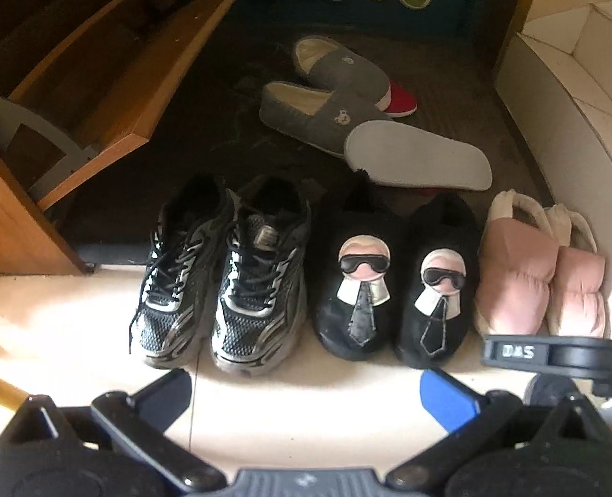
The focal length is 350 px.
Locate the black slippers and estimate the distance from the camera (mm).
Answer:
[388,285], 374 mm

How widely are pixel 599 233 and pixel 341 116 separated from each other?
465 millimetres

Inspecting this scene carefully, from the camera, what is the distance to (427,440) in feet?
1.136

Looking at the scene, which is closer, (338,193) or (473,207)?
(338,193)

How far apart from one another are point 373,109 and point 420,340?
0.372 meters

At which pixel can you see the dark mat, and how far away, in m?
(214,119), 0.621 m

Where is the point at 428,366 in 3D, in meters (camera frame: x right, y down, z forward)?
(0.139, 0.132, 0.368)

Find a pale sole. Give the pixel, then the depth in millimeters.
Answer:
(422, 159), 511 millimeters

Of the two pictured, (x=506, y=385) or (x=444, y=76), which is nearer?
(x=506, y=385)

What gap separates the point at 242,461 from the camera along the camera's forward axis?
0.330 m

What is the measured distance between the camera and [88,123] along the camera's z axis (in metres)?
0.381

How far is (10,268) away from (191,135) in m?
0.392

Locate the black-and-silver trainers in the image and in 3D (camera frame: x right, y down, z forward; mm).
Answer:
[223,285], at (-89, 39, 374)

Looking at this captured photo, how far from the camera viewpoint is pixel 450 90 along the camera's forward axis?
2.377ft

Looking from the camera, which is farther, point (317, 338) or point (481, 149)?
point (481, 149)

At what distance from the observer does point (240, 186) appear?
53.0 cm

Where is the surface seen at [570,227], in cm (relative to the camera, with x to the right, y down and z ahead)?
(41.0, -4.5, 43.7)

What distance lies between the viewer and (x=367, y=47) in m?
0.817

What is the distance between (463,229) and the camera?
0.410 metres

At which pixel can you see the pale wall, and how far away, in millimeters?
[583, 105], 467 millimeters

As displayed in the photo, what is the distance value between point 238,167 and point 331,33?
23.28 inches

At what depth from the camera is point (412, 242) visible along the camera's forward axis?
388 mm

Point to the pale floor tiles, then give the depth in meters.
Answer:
[299, 413], 0.362 meters
